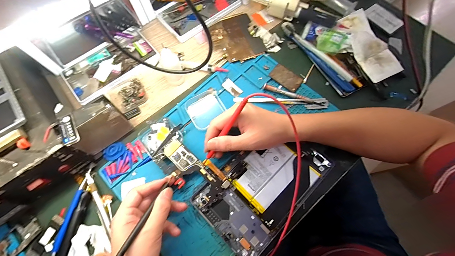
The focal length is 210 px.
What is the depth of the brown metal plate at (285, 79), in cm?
40.4
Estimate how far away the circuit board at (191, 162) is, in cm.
33.0
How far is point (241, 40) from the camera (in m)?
0.433
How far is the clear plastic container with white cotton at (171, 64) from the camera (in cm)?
37.7
